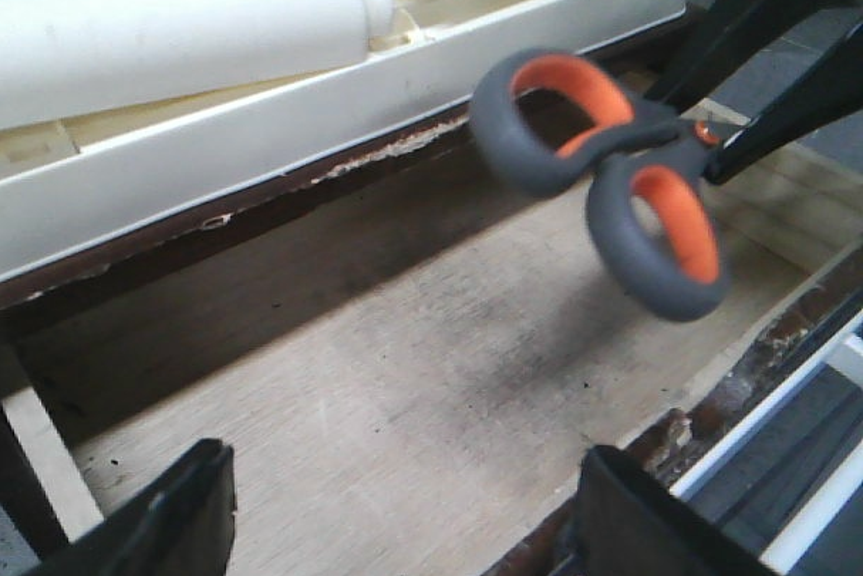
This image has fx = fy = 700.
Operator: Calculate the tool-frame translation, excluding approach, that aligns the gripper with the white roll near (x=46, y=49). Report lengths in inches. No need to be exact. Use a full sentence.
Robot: The sideways and vertical offset from the gripper's axis to the white roll near (x=46, y=49) is 3 in to the left and 3 in up.
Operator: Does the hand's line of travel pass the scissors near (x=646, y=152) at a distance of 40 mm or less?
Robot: No.
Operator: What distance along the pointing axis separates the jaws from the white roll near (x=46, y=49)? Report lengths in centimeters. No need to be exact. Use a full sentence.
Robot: Along the tool axis, the white roll near (x=46, y=49) sits beyond the tool tip by 7 cm.
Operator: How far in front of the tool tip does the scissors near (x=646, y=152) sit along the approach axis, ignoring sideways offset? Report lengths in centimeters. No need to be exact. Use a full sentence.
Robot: The approach-axis offset between the TCP and the scissors near (x=646, y=152) is 11 cm.
